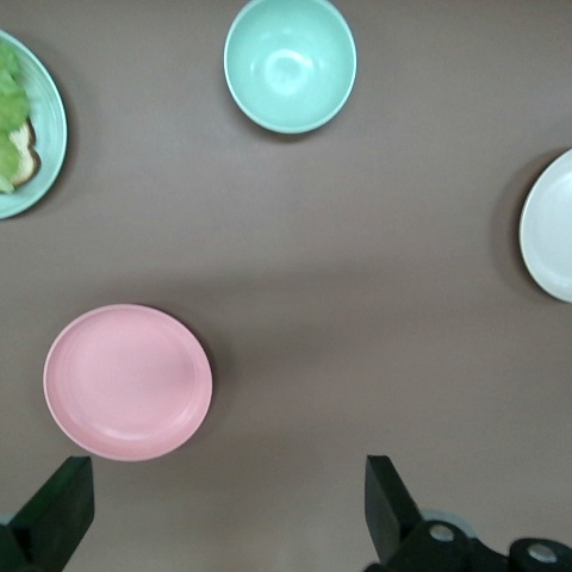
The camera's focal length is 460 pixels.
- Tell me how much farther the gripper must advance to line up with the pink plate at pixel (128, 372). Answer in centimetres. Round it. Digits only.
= 40
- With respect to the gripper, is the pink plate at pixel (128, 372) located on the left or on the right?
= left
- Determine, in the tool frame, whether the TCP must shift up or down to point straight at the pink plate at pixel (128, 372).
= down
